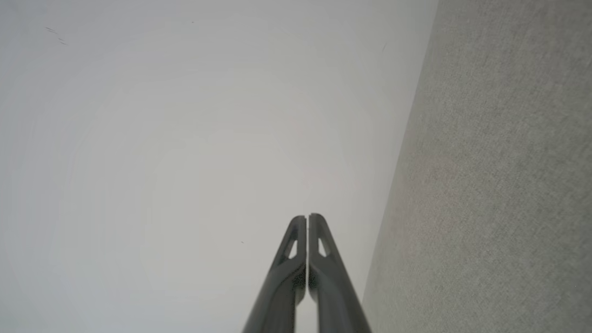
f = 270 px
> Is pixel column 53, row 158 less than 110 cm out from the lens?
yes
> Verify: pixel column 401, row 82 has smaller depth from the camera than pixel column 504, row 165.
no
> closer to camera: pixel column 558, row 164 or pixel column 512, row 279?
Pixel column 558, row 164 is closer.
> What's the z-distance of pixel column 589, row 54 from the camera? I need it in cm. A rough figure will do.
Looks like 12 cm.
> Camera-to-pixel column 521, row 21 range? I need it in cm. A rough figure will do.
Maybe 17 cm.
